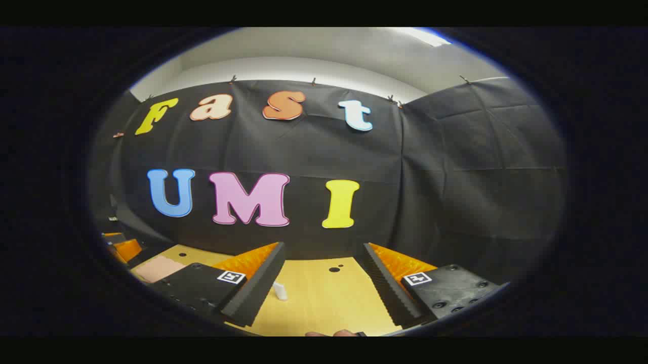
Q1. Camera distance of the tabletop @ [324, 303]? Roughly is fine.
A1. About 444 mm from the camera.

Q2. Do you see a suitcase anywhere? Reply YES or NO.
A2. NO

